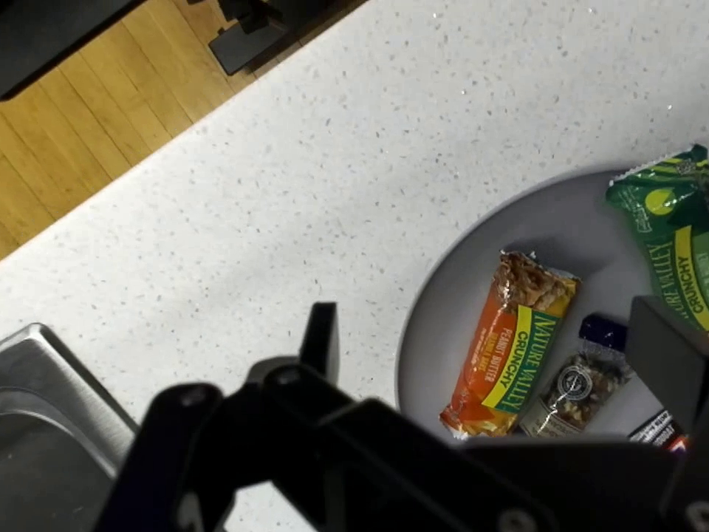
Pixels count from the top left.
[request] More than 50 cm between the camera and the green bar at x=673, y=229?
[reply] no
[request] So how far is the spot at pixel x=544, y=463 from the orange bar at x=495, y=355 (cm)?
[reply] Between the spot at pixel x=544, y=463 and the orange bar at x=495, y=355, the distance is 22.9 cm.
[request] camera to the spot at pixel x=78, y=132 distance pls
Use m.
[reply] From where the picture was taken, the spot at pixel x=78, y=132 is about 1.230 m away.
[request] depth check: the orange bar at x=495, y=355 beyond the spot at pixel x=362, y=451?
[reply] yes
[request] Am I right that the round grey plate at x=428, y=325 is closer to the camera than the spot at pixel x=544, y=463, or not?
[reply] no
